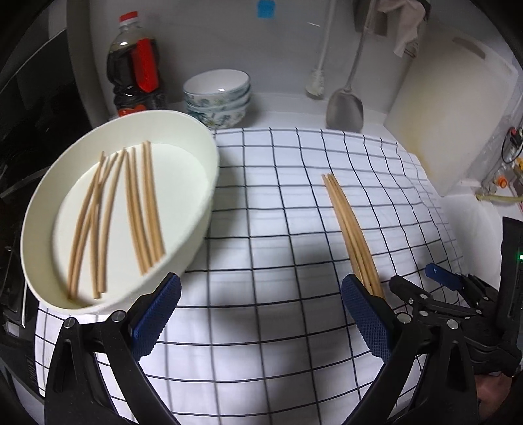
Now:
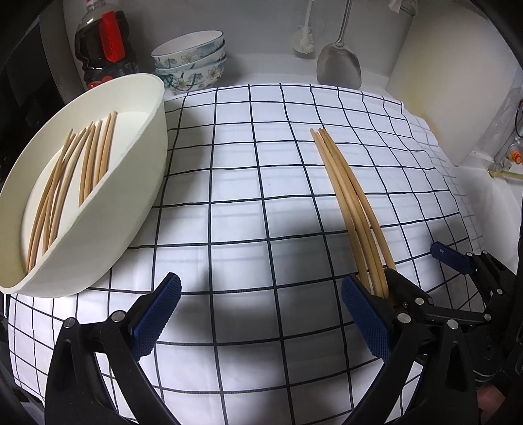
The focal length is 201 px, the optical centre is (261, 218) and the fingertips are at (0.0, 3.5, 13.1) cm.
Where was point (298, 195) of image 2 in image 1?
[313, 232]
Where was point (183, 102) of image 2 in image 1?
[214, 140]
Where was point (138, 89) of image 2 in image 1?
[176, 126]
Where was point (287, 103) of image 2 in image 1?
[303, 148]
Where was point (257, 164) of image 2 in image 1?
[283, 206]
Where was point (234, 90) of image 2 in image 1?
[258, 133]
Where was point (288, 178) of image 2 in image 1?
[306, 218]
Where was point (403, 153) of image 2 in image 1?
[395, 191]
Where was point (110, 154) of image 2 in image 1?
[154, 185]
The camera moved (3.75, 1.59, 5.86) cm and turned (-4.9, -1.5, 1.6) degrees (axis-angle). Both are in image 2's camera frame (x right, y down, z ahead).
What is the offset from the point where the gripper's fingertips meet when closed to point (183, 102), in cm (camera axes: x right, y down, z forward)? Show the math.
In image 1: (214, 140)
Lens distortion: too large to triangulate
Estimated depth ≈ 23.6 cm
Right of the camera ≈ -11.1 cm
Down from the camera ≈ -16.6 cm
From the fingertips = (right, down, depth) − fingertips = (-11.1, -16.6, 23.6) − (0.0, 3.5, 13.1) = (-11.1, -20.1, 10.5) cm
Between the fingers? no
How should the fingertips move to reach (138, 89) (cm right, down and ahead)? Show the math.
In image 1: (176, 126)
Lens distortion: too large to triangulate
Estimated depth ≈ 18.0 cm
Right of the camera ≈ -15.8 cm
Down from the camera ≈ -16.5 cm
From the fingertips = (right, down, depth) − fingertips = (-15.8, -16.5, 18.0) − (0.0, 3.5, 13.1) = (-15.8, -20.0, 4.9) cm
Between the fingers? no
